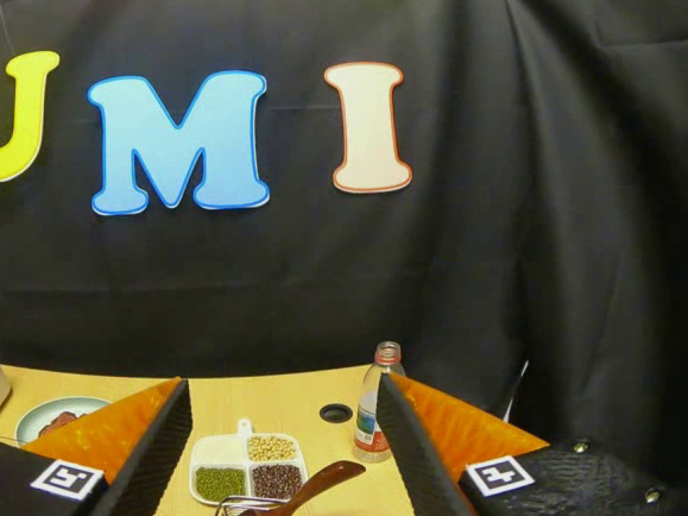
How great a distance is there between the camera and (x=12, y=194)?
52.3 centimetres

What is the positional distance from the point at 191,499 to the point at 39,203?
633 mm

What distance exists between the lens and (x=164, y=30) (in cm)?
55.6

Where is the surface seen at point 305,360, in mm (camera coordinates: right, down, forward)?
(-74, 246, 780)

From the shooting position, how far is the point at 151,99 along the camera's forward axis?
581 millimetres

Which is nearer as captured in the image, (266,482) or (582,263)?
(266,482)

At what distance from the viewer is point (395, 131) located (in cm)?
74.6

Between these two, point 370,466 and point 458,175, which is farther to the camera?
point 458,175

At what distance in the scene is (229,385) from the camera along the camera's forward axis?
61.4 cm

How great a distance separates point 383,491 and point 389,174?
63.0 centimetres

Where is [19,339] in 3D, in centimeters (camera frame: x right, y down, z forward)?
(-67.3, 22.5, 58.4)

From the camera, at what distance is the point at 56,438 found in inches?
3.05

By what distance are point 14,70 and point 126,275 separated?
545 millimetres

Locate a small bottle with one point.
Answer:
[378,404]

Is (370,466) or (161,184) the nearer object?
(370,466)

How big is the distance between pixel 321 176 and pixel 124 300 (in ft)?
1.544

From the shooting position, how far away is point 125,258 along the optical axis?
631 millimetres

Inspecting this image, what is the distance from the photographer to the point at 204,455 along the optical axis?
0.431 meters
